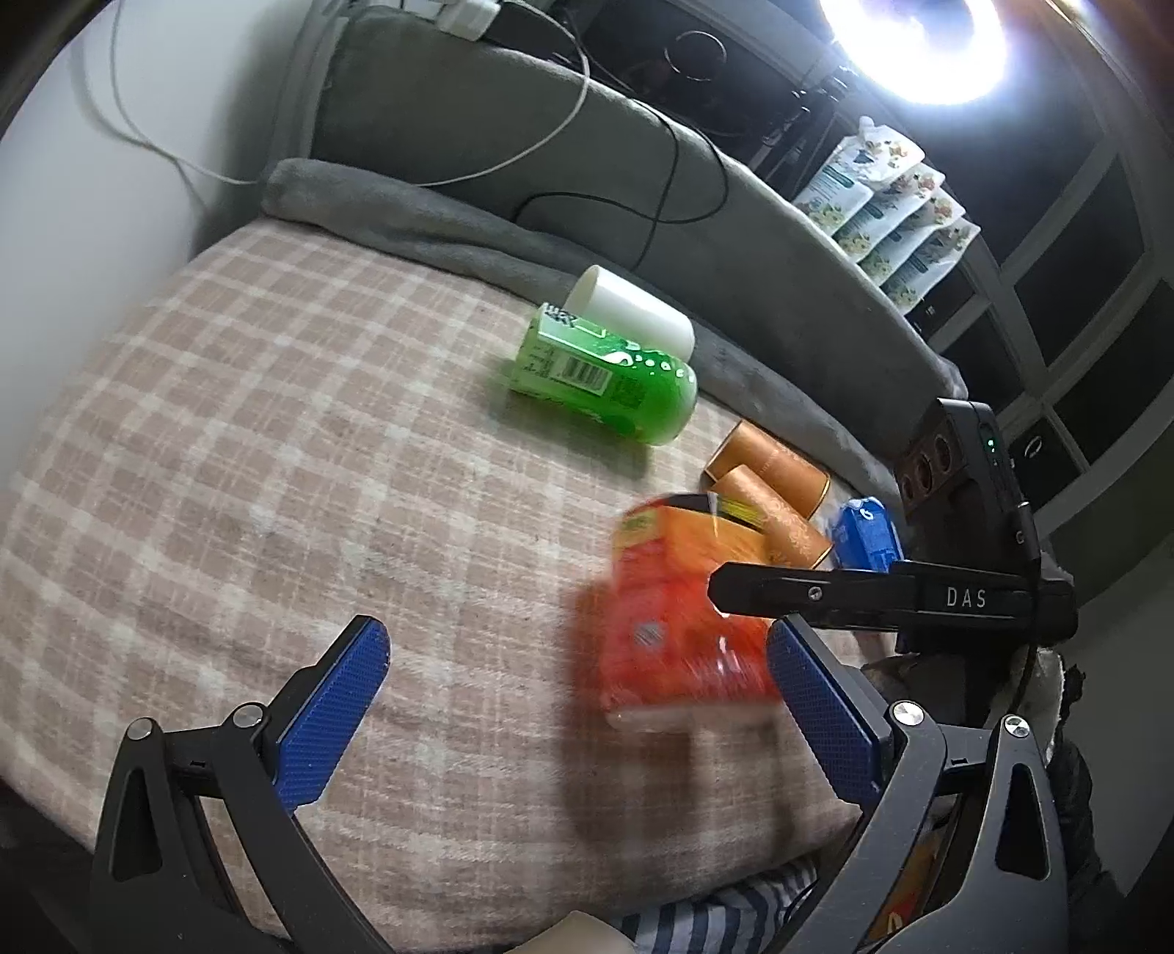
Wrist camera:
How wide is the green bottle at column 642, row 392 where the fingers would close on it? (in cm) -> 5.6 centimeters
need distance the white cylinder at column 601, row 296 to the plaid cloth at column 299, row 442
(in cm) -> 22.0 centimeters
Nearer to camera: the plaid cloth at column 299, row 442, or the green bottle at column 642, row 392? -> The plaid cloth
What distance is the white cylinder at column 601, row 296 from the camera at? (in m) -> 0.301 meters
